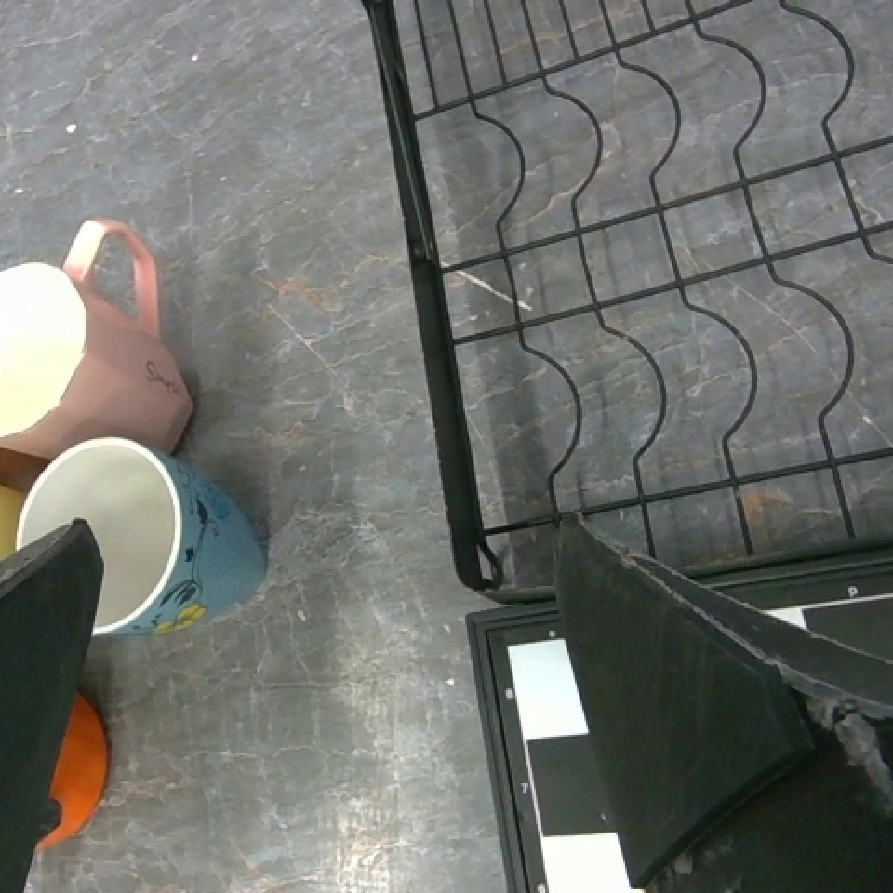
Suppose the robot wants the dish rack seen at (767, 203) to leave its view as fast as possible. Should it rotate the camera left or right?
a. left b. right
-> a.
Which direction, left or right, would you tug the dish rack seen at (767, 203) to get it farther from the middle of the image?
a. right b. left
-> a.
